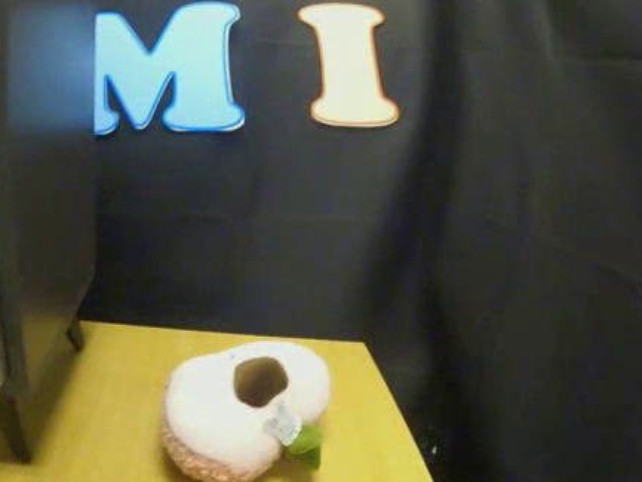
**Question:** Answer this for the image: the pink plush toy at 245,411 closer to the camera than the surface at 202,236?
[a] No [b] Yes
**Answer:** b

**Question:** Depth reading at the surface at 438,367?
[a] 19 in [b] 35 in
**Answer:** b

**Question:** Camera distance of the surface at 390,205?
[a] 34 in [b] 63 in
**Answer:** a

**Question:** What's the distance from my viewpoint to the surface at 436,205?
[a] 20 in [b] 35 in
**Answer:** b

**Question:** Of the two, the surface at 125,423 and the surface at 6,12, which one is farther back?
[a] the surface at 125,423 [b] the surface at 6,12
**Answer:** a

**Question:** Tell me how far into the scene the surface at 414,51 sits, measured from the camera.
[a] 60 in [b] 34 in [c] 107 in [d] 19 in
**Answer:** b

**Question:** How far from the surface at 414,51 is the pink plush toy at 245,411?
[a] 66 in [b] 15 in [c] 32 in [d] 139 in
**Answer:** c

